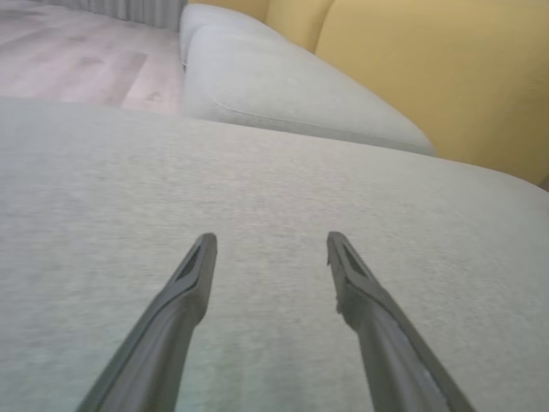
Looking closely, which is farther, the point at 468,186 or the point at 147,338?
the point at 468,186

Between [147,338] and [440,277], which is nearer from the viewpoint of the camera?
[147,338]

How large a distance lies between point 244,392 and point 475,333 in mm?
134

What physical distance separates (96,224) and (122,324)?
6.1cm

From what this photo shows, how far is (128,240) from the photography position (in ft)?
0.457

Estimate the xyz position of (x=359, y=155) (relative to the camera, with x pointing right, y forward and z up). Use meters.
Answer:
(0.097, 0.325, 0.057)

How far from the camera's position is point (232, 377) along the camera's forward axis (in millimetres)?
103

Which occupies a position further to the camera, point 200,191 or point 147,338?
point 200,191

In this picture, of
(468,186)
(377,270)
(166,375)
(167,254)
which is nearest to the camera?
(166,375)

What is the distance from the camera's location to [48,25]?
1945 millimetres

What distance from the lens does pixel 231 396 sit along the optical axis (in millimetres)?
98

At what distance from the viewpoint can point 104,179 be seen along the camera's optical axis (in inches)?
6.79

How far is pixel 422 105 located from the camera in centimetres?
79.8

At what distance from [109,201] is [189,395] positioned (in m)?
0.114

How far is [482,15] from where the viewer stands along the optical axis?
2.188 ft

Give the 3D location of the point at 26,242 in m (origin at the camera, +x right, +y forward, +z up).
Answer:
(-0.115, 0.124, -0.017)

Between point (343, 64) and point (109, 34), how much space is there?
77.92 inches

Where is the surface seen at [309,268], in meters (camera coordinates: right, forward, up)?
(0.020, 0.155, -0.035)

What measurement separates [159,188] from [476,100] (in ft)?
2.501

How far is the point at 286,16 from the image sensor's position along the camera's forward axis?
74.83 inches

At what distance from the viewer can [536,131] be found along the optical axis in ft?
1.997

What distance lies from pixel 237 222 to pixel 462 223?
8.06 inches

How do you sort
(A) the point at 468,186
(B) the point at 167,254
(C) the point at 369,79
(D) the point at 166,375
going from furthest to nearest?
(C) the point at 369,79 > (A) the point at 468,186 > (B) the point at 167,254 > (D) the point at 166,375
